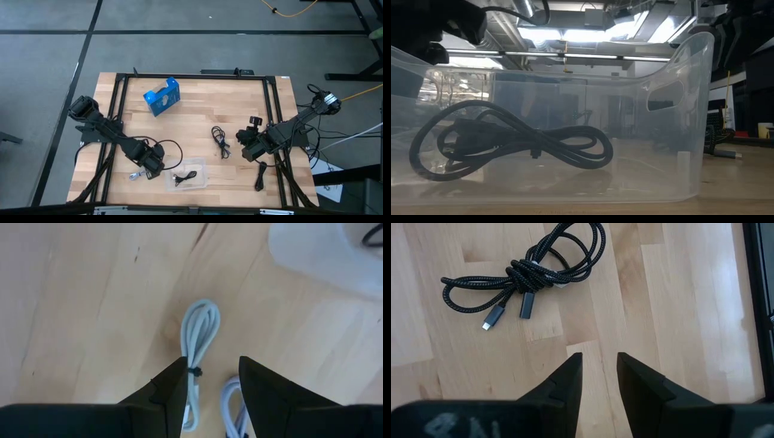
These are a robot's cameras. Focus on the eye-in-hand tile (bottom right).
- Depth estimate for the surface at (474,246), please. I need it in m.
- 0.216 m
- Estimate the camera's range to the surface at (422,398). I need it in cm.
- 19.7 cm
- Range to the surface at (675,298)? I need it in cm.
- 31.4 cm
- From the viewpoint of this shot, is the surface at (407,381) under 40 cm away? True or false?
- true
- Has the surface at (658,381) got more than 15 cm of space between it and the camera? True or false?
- false
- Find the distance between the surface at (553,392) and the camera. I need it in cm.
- 6.2 cm
